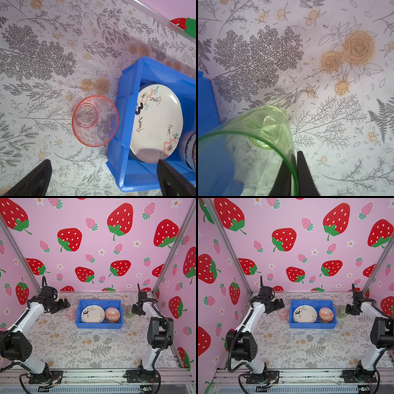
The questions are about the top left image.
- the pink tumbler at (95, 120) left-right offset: Left by 2.2 centimetres.
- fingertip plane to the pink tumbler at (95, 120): 17.0 centimetres.
